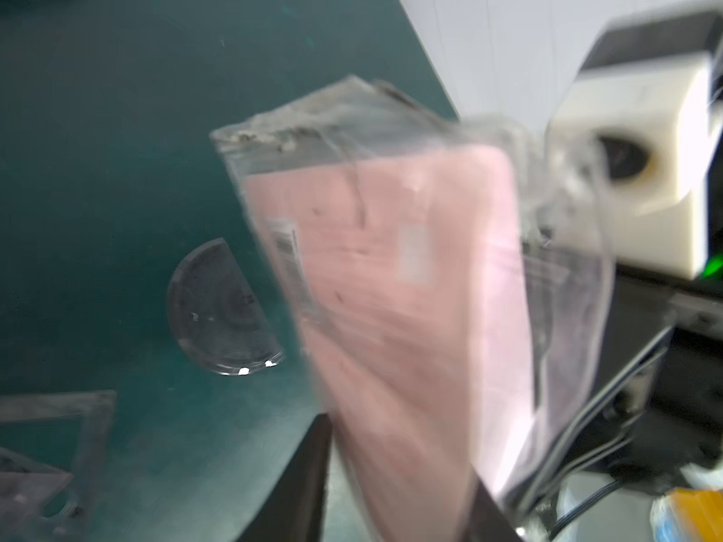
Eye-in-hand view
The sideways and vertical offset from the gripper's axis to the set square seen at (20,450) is 0.169m to the left and 0.050m down.
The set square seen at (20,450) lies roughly 0.179m from the fingertips.
